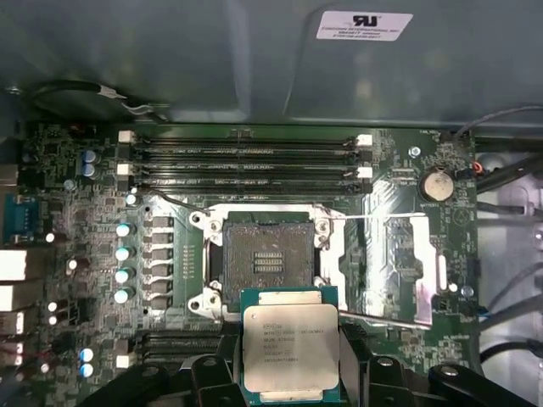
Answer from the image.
**Question:** Work out how far the point at (239, 158) is from the coin battery at pixel (437, 183). Round it. Tell me briefly.
**Answer:** My estimate is 13cm.

**Question:** Work out how far the point at (145, 253) is from the point at (440, 237). Round it. Tell me briefly.
**Answer:** My estimate is 20cm.

**Question:** Work out how far the point at (534, 115) is from the point at (181, 377). Round it. Tell me briefly.
**Answer:** My estimate is 25cm.

**Question:** Work out how far the point at (467, 41) is from the point at (353, 379). Round it. Tell me briefly.
**Answer:** My estimate is 13cm.

**Question:** What depth does the camera see the point at (239, 158) at? Round it. Tell me briefly.
**Answer:** That's 22cm.

